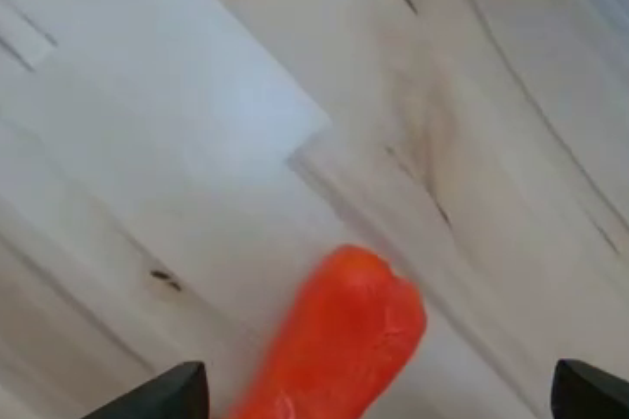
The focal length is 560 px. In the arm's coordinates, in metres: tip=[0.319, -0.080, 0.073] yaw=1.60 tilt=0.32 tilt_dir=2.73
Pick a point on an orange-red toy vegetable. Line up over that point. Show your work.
Orange-red toy vegetable: pixel (354, 324)
Spot straight below the gripper: (342, 349)
Offset right in the picture ≈ 0.003 m
Offset up in the picture ≈ 0.007 m
Picture right, in the arm's axes = (cos(yaw), sin(yaw)) = (cos(1.60), sin(1.60)) = (-0.029, 1.000)
Picture up, in the arm's axes = (-sin(yaw), cos(yaw)) = (-1.000, -0.029)
Move = offset right × picture right + offset up × picture up = 0.003 × (-0.029, 1.000) + 0.007 × (-1.000, -0.029) = (-0.007, 0.003) m
New position = tip + move = (0.319, -0.080) + (-0.007, 0.003) = (0.312, -0.077) m
Length of the move = √((-0.007)² + 0.003²) = 0.008 m
Lined up to begin with (within 0.02 m)? 0.008 < 0.02, so yes
